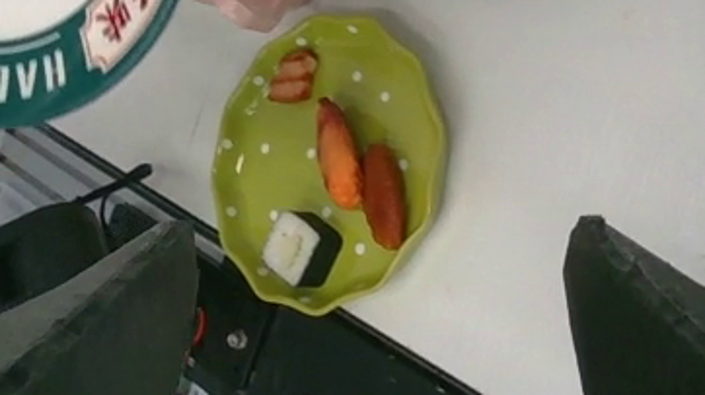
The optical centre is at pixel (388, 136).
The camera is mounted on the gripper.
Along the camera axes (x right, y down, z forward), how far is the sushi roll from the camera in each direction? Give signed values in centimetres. -5.3, 6.8, 53.2
